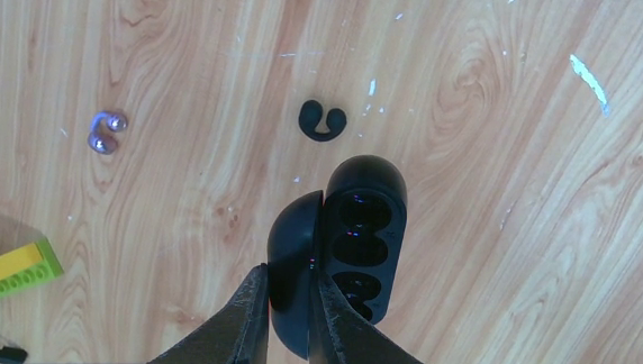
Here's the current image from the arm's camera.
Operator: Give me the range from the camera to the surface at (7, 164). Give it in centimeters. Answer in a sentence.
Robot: The distance from the camera to the surface at (7, 164) is 35.7 cm.
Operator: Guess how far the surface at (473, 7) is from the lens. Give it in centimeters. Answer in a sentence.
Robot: The z-distance from the camera to the surface at (473, 7) is 25.3 cm.
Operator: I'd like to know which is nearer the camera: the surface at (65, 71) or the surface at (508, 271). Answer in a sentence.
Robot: Between the surface at (65, 71) and the surface at (508, 271), the one that comes first in depth is the surface at (508, 271).
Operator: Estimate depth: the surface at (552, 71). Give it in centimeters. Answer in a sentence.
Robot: The camera sees the surface at (552, 71) at a depth of 25.0 cm.
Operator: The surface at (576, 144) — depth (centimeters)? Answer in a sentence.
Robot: The surface at (576, 144) lies at roughly 25.4 cm from the camera.
